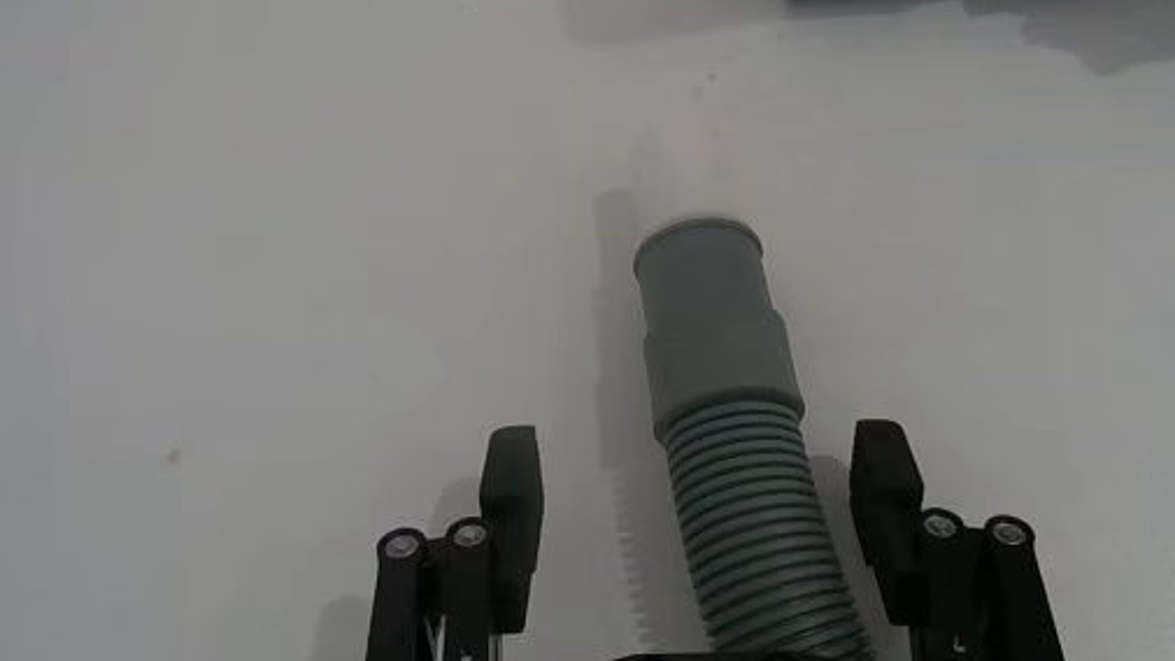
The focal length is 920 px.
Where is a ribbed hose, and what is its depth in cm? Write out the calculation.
Pixel: (762, 557)
Edge pixels: (689, 563), (824, 521)
Apparent size = sqrt((824 - 689)^2 + (563 - 521)^2) = 141 px
True size ≈ 2.5 cm
Distance from the camera = focal length * true size / apparent size = 920 * 2.5 / 141 = 16.3 cm
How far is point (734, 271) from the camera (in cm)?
17.6
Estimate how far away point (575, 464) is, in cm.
19.2
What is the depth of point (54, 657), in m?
0.183
